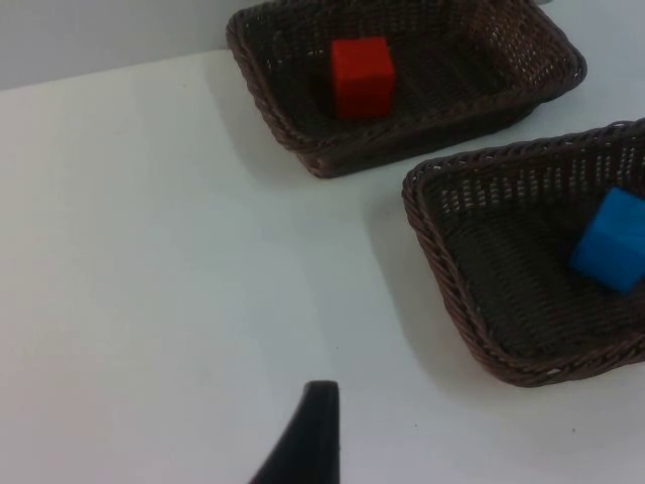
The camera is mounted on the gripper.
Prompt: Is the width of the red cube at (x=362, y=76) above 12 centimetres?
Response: No

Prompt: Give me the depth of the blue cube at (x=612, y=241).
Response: Approximately 45.4 centimetres

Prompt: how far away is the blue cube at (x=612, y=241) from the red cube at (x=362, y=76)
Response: Approximately 24.1 centimetres

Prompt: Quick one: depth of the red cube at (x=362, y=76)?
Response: Approximately 53.1 centimetres

